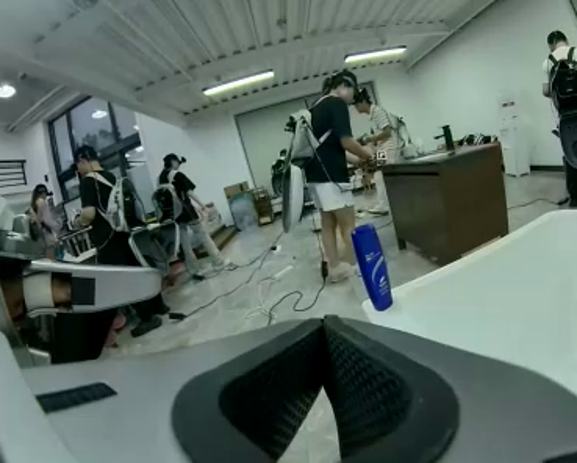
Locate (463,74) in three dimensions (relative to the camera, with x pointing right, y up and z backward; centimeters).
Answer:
(312.6, 281.7, -298.6)

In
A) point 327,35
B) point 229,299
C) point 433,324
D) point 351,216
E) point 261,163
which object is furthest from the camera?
point 261,163

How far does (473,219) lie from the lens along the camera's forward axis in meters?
1.088

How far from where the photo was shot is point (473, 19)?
2228mm

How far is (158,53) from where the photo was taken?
2420 mm

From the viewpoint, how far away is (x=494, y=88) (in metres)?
2.500

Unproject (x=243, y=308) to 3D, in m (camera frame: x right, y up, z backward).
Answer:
(-0.361, -0.609, -1.858)

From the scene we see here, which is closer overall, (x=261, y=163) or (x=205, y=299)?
(x=205, y=299)

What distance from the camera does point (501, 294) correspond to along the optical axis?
385 millimetres

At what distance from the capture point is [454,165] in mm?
998

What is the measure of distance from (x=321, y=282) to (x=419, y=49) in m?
5.107

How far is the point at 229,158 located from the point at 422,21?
4.605 m

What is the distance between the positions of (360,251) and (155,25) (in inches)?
122.90

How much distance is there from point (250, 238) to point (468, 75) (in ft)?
15.997

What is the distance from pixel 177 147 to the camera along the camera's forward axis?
481.4 centimetres

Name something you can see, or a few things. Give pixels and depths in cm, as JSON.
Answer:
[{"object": "bottle", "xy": [371, 265], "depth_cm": 42.8}]

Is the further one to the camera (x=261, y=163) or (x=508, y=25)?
(x=261, y=163)

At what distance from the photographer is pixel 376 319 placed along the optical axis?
449 mm
